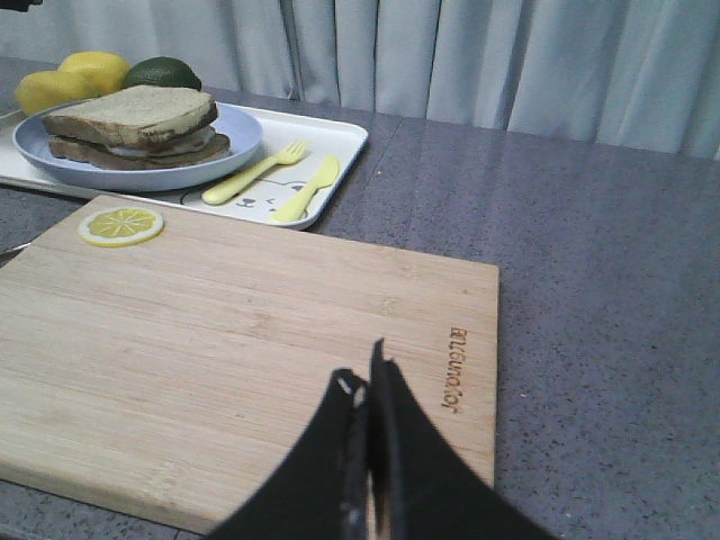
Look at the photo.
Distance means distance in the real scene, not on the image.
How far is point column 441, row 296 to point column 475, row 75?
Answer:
approx 17.5 inches
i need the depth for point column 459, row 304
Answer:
Roughly 14.5 inches.
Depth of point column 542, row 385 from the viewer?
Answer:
13.2 inches or so.
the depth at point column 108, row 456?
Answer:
10.0 inches.
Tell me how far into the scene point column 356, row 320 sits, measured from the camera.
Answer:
Its depth is about 13.7 inches.
